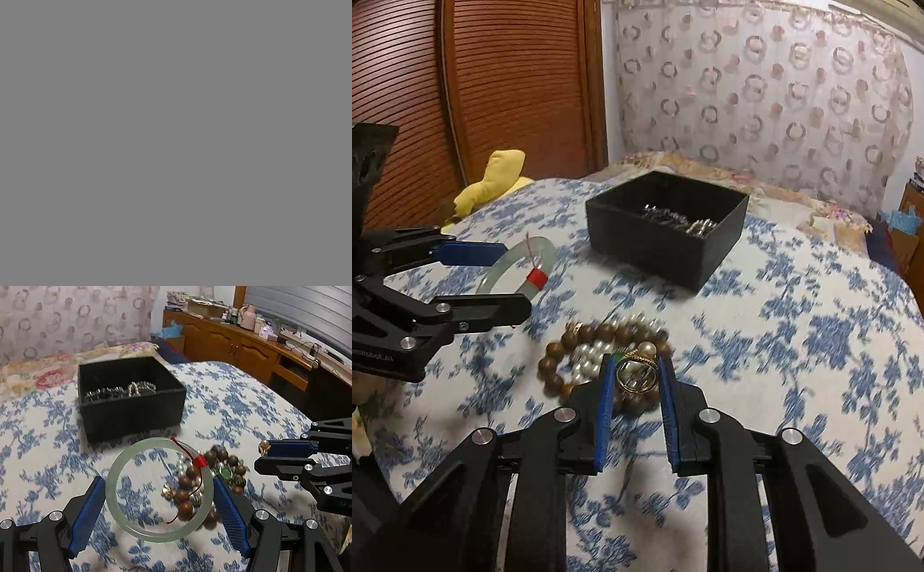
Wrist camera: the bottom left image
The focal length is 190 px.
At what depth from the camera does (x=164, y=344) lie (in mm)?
1393

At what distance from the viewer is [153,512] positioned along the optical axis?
16.2 cm

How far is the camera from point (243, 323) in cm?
146.8

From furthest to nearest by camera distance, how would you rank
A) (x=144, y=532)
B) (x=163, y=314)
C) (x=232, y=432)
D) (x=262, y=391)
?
1. (x=163, y=314)
2. (x=262, y=391)
3. (x=232, y=432)
4. (x=144, y=532)

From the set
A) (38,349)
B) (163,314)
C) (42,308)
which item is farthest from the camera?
(163,314)

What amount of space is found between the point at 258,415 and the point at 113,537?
0.971 feet

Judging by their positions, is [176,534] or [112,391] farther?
[112,391]

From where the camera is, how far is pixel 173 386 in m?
0.252

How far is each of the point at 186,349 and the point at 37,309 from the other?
167.3 cm

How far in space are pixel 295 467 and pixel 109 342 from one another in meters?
2.210

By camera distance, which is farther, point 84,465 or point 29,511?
point 84,465

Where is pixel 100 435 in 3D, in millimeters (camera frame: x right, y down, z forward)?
(-90, 8, 211)

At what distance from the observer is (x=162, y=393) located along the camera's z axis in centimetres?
21.2

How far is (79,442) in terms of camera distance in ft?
0.690

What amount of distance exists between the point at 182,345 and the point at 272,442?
1.951m

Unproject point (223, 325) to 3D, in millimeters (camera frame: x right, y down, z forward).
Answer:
(434, -910, 1435)

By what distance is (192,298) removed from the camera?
5.121 feet

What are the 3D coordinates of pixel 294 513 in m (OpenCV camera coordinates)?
(0.143, 0.098, 0.172)

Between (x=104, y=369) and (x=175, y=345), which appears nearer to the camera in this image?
(x=104, y=369)

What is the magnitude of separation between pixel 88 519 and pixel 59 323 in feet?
6.850

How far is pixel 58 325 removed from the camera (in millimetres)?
1417

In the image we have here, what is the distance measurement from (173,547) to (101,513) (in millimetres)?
73

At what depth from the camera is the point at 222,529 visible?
0.510 feet
